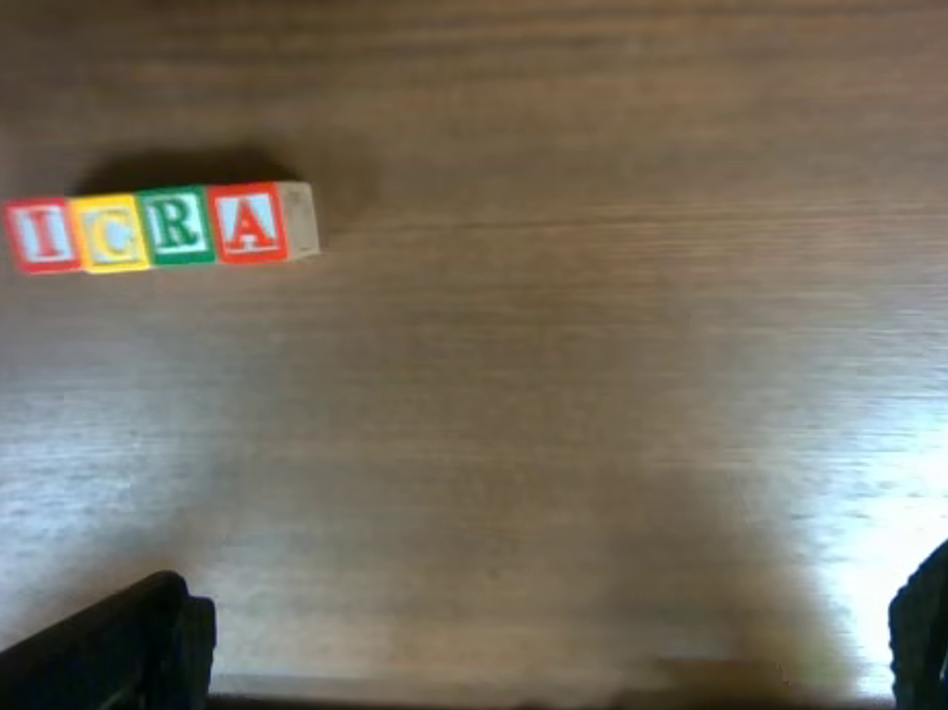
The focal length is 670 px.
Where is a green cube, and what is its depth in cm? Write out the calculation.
Location: (176, 215)
Edges: (170, 189), (182, 262)
Apparent size = √((182 - 170)² + (262 - 189)²) = 74 px
True size ≈ 2.9 cm
Distance = focal length × true size / apparent size = 670 × 2.9 / 74 = 26.3 cm
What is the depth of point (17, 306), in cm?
31.7
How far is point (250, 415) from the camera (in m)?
0.318
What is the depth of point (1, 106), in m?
0.291
